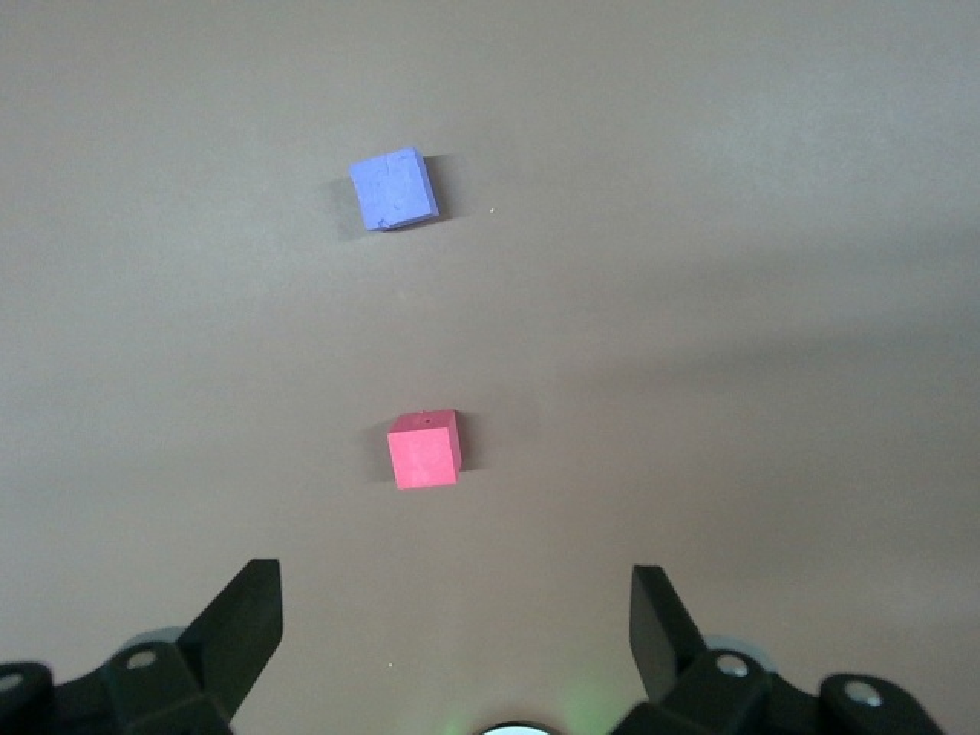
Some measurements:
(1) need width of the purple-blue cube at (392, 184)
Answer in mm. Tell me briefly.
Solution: 63mm wide.
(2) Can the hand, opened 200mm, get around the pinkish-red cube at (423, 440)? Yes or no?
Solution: Yes.
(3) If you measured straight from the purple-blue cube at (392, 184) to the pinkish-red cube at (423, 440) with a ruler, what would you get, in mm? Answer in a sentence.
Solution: The distance is about 238mm.
